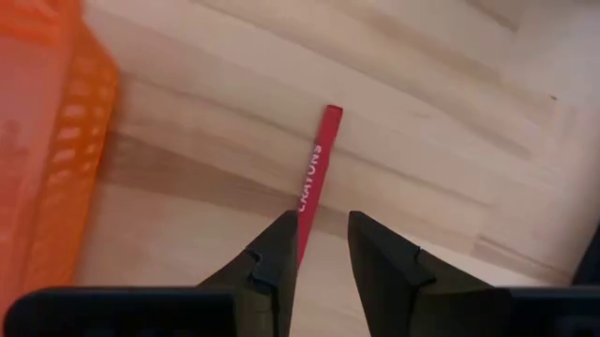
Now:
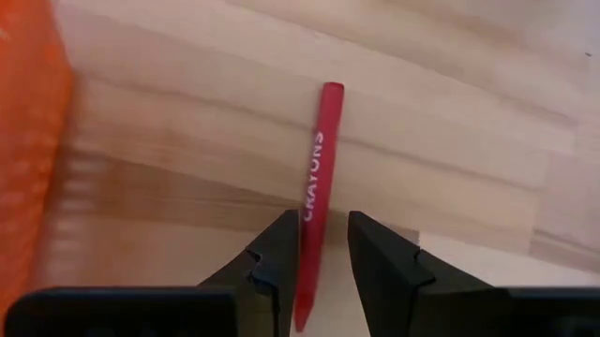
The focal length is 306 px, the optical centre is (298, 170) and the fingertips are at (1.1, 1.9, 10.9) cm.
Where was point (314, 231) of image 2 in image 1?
[306, 220]
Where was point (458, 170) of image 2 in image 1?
[429, 184]
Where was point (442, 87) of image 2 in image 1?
[425, 114]
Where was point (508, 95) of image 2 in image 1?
[479, 126]
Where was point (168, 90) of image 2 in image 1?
[198, 95]
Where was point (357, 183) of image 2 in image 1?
[346, 186]
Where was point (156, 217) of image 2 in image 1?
[182, 195]
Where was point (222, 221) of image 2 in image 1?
[233, 203]
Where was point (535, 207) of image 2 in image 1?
[484, 219]
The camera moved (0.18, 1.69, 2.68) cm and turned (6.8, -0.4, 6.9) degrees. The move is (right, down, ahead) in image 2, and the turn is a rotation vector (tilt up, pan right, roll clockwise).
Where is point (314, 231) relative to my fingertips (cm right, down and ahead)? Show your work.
In image 1: (306, 220)
Lens distortion: small
With the camera's turn undone = (306, 220) rotated by (-6.8, 0.4, -6.9) degrees = (317, 257)
Shift in y = 257 - 231 = 26 px
Pixels from centre = 257 - 170 = 87 px
Depth = (focal length · move down - pixels from centre · move ahead) / shift = (306 · 1.69 - 87 · 2.68) / 26 = (517.14 - 233.16) / 26 = 283.98 / 26 = 10.9 cm
Right of the camera = (x - centre x) · depth / focal length = (314 - 298) · 10.9 / 306 = 0.6 cm
Down from the camera = (y - centre y) · depth / focal length = (231 - 170) · 10.9 / 306 = 2.2 cm
From the fingertips = (right, down, depth) - fingertips = (0.6, 2.2, 10.9) - (1.1, 1.9, 10.9) = (-0.5, 0.3, 0.0) cm
Between the fingers? yes
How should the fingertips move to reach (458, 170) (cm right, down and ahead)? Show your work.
In image 1: (429, 184)
Lens distortion: small
With the camera's turn undone = (429, 184) rotated by (-6.8, 0.4, -6.9) degrees = (436, 204)
Shift in y = 204 - 170 = 34 px
Pixels from centre = 204 - 170 = 34 px
Depth = (focal length · move down - pixels from centre · move ahead) / shift = (306 · 1.69 - 34 · 2.68) / 34 = (517.14 - 91.12) / 34 = 426.02 / 34 = 12.5 cm
Right of the camera = (x - centre x) · depth / focal length = (458 - 298) · 12.5 / 306 = 6.5 cm
Down from the camera = (y - centre y) · depth / focal length = (170 - 170) · 12.5 / 306 = 0.0 cm
From the fingertips = (right, down, depth) - fingertips = (6.5, 0.0, 12.5) - (1.1, 1.9, 10.9) = (5.4, -1.9, 1.6) cm
Between the fingers? no
